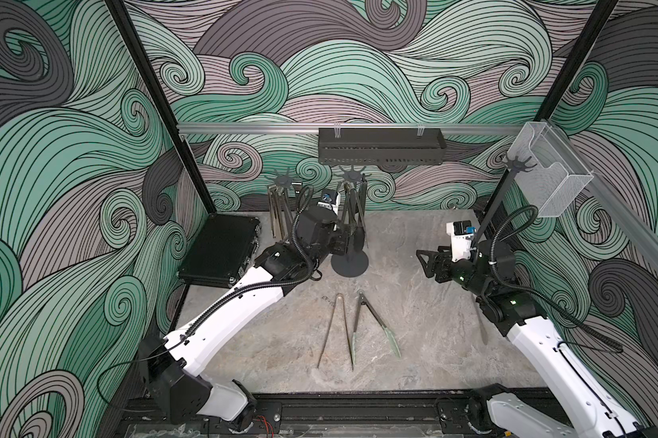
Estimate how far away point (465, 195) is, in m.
1.225
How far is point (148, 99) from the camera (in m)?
0.864
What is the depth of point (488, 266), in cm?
55.9
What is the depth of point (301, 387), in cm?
80.4
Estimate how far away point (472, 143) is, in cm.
103.5
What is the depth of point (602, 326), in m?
0.749
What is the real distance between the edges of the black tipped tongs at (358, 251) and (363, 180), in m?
0.225
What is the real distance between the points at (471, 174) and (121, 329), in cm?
126.1
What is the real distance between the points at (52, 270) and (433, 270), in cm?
79.7
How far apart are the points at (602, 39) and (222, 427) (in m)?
1.389
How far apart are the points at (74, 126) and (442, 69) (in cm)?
93.3
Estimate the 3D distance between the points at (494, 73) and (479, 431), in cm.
98.4
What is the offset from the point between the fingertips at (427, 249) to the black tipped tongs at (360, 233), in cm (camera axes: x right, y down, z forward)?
-17.0, -4.2, 10.6
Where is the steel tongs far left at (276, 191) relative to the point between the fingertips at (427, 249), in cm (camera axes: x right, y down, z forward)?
-39.2, -14.6, -2.7
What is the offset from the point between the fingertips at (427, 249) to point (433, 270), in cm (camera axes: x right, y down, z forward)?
-1.1, 4.6, -8.0
